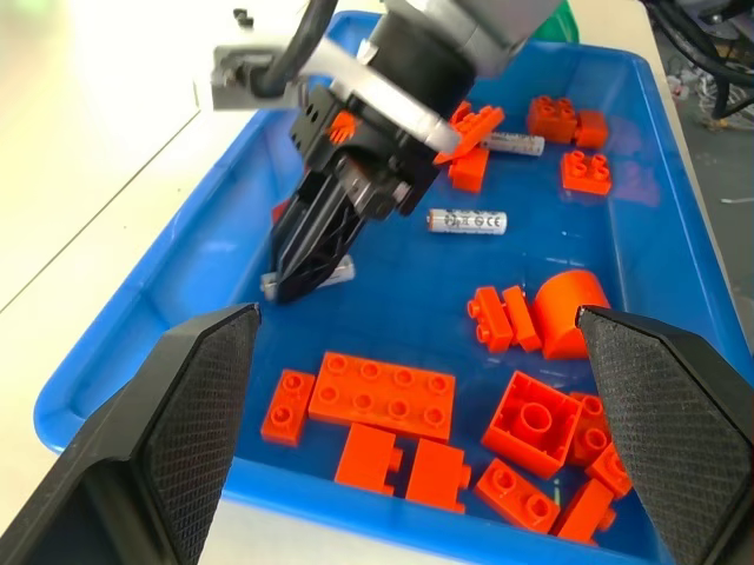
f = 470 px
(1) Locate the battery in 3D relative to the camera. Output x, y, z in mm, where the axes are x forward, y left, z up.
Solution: (267, -36, 38)
